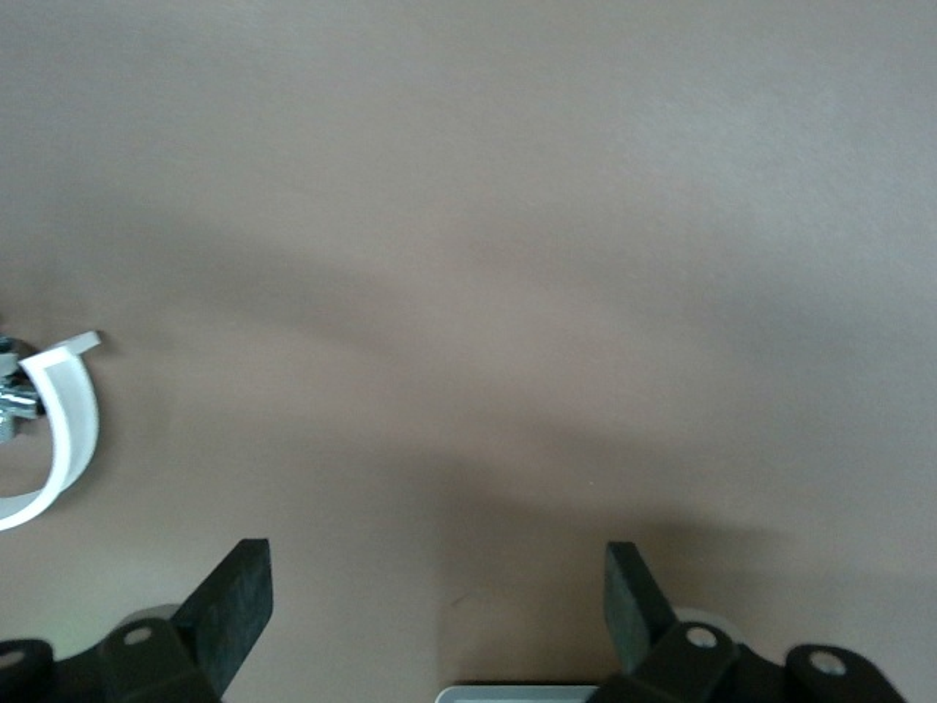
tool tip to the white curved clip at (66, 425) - 9.5 inches
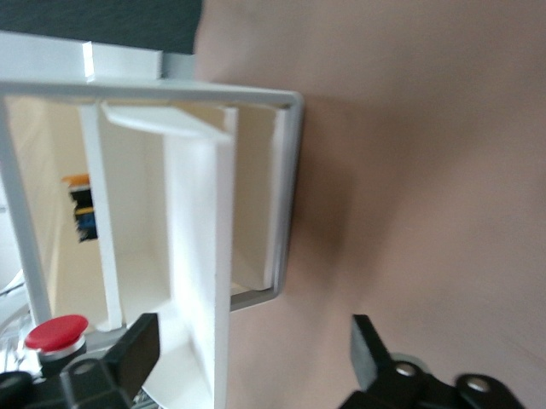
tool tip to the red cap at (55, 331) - 7.2 inches
